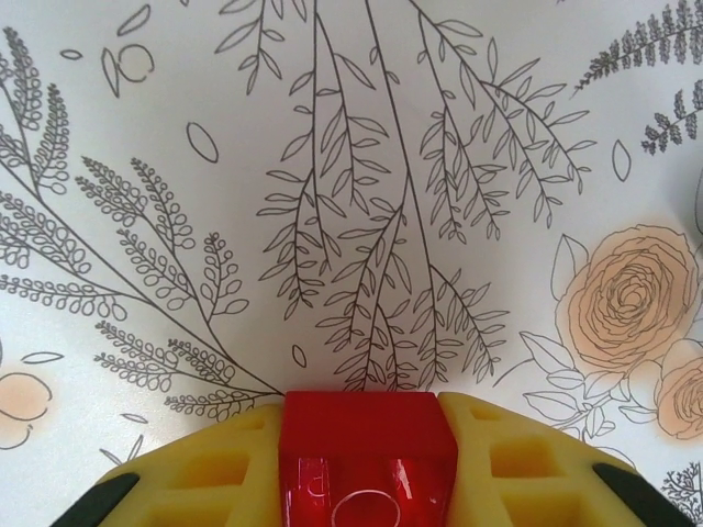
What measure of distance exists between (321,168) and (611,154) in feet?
0.215

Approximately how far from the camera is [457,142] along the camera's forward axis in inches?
3.45

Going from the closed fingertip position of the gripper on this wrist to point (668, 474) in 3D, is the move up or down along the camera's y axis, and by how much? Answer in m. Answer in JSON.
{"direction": "down", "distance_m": 0.028}

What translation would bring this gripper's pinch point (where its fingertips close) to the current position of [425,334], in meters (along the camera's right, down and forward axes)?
(0.014, -0.018, 0.004)

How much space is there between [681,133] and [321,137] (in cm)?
8.3

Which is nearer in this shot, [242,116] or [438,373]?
[242,116]

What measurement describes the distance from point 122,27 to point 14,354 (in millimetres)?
63

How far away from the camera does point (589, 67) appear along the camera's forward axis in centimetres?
8.9

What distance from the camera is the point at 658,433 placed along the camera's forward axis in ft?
0.395

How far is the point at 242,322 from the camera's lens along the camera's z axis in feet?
0.290

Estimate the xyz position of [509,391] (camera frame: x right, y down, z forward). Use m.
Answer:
(0.038, 0.032, 0.106)

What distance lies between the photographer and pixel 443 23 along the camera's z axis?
0.081 meters

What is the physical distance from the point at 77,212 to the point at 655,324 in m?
0.135

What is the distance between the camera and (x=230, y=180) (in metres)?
0.081

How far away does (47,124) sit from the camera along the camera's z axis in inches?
2.86

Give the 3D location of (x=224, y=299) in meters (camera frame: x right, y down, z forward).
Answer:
(-0.026, 0.007, 0.086)

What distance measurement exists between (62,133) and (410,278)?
7.1cm

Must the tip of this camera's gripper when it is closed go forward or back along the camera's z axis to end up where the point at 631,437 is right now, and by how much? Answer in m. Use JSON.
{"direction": "forward", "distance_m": 0.025}

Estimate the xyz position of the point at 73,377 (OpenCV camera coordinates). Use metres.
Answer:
(-0.056, 0.023, 0.084)

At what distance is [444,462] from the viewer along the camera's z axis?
65 mm

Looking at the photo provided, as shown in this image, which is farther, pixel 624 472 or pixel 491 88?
pixel 491 88

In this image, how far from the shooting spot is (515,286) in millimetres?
99

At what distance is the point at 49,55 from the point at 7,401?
0.214ft

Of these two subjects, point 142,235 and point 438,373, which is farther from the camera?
point 438,373

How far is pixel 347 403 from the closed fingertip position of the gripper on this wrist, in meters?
0.009
